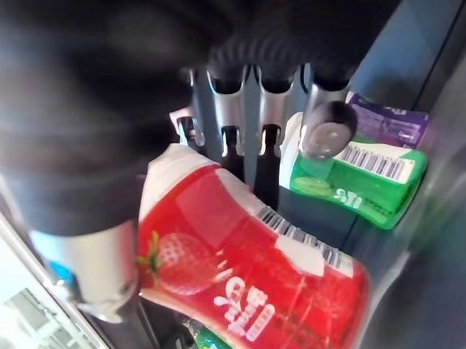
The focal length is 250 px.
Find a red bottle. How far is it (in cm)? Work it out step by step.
Pixel: (222, 261)
Edge pixels: (206, 325), (277, 214)
Size in pixels = sqrt((277 - 206)**2 + (325 - 214)**2) = 132 px
Physical size ~ 4.9 cm
Distance from the camera = focal length * physical size / size in pixels = 250 * 4.9 / 132 = 9.3 cm
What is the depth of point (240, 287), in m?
0.085
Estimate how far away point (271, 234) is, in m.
0.093
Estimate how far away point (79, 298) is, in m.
0.073
